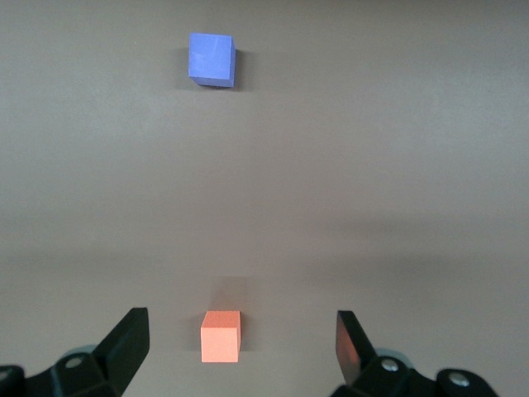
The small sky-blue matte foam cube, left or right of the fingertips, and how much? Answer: 65 mm to the left
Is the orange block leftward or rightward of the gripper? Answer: left
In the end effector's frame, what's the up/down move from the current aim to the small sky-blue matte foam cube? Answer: 237 mm up
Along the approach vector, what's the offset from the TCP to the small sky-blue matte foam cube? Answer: 323 mm
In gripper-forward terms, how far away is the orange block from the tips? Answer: 351 mm
